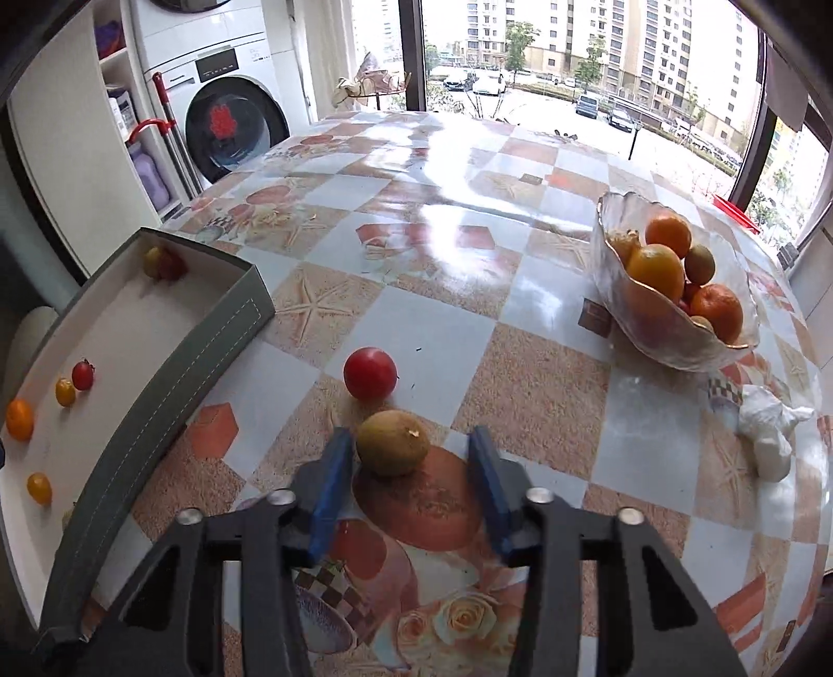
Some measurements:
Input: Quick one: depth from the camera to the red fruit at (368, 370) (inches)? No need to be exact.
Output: It's roughly 5 inches from the lens.
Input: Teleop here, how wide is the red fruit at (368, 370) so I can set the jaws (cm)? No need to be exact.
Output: Roughly 2 centimeters.
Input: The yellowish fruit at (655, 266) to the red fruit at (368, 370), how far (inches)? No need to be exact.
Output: Looks like 5 inches.
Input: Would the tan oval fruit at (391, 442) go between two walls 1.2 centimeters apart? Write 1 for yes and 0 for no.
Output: 0
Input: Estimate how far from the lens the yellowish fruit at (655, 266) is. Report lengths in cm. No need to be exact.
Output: The depth is 11 centimeters.
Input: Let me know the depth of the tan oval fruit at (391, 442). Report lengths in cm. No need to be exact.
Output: The depth is 11 centimeters.
